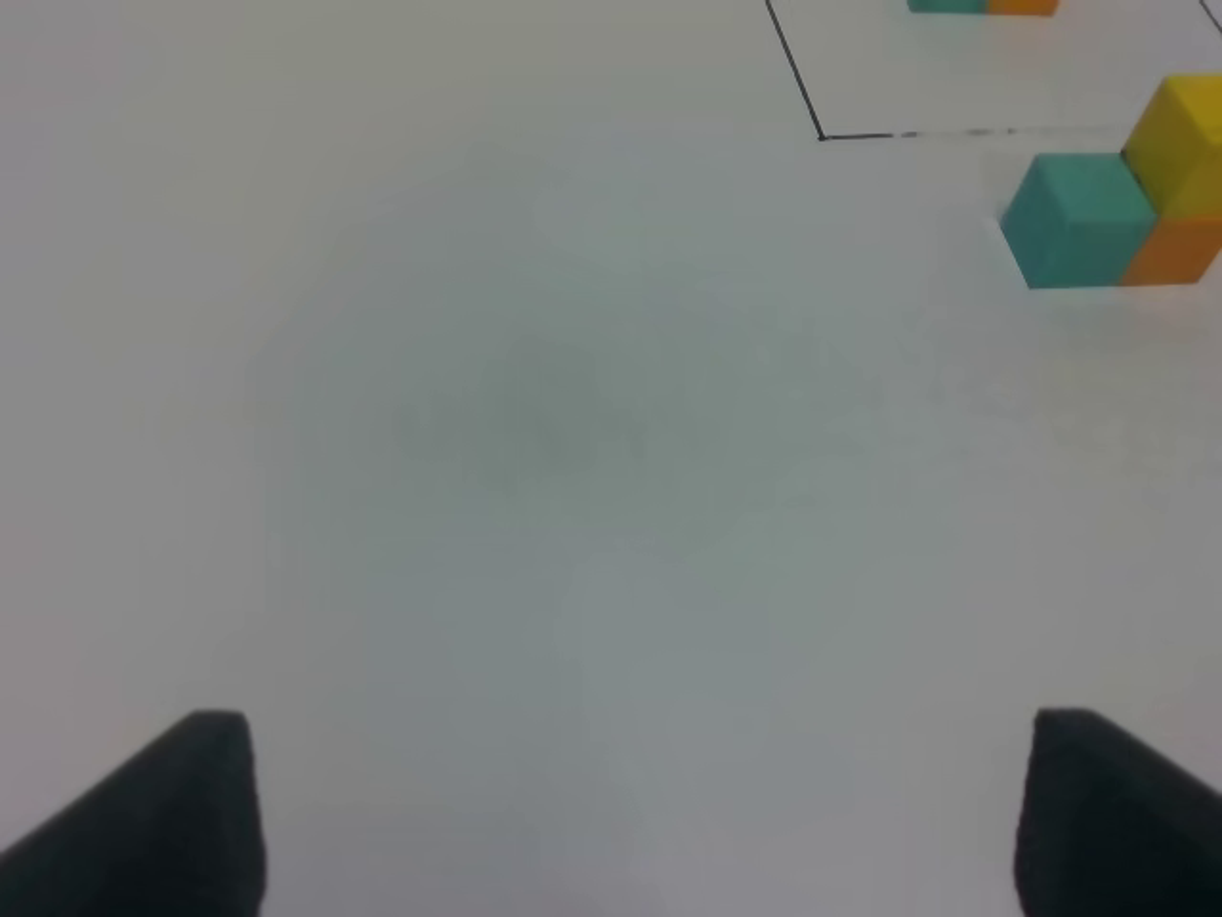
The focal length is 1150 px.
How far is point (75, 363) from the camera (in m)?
0.419
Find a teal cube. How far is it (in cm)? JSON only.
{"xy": [1079, 218], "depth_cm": 46.9}
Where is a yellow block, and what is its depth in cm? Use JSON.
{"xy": [1173, 151], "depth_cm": 46.2}
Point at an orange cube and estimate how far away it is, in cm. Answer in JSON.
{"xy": [1180, 247], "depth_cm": 48.8}
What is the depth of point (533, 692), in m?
0.364
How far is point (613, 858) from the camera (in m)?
0.337
